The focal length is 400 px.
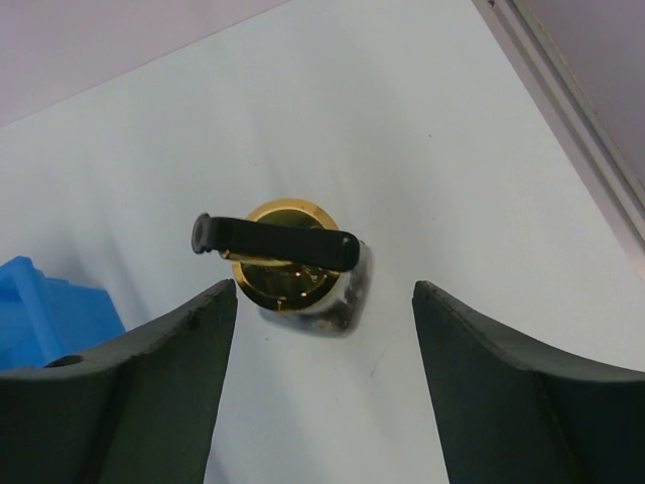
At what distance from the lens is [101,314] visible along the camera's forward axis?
0.358m

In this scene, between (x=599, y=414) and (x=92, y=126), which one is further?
(x=92, y=126)

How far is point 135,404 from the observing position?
7.3 cm

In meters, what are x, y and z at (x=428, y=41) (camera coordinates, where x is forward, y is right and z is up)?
(0.412, 0.107, 0.214)

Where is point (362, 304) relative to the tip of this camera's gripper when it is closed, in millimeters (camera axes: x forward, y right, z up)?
(219, 34, -38)

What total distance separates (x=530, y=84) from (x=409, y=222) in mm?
193

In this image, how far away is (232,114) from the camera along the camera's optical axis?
16.32 inches

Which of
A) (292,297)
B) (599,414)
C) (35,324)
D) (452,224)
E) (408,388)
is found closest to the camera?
(599,414)

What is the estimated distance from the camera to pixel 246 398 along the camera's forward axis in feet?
1.183

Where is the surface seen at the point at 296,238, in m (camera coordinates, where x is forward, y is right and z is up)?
(0.090, -0.007, 0.001)

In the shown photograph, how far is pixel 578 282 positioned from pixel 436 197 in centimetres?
14.9

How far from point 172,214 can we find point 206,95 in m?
0.134

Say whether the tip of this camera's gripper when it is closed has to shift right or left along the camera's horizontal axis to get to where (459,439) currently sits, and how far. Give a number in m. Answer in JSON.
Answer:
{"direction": "right", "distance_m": 0.034}

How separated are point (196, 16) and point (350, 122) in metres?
0.195

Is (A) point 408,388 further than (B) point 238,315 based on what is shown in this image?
No

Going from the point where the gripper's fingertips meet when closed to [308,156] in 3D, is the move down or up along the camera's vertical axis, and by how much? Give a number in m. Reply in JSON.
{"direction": "up", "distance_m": 0.106}

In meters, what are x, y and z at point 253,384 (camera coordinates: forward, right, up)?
(0.363, -0.068, -0.129)

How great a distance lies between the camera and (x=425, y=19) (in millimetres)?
416

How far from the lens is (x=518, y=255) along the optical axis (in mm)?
364

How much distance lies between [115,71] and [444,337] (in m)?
0.466

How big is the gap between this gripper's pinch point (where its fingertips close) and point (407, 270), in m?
0.234

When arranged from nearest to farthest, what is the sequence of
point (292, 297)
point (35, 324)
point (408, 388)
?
point (292, 297) < point (35, 324) < point (408, 388)

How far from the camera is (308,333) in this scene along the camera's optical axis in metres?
0.367

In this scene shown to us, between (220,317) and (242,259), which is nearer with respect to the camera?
(242,259)

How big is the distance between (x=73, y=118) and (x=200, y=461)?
451 millimetres

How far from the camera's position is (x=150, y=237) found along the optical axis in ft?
1.303

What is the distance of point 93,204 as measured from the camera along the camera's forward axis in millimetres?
409
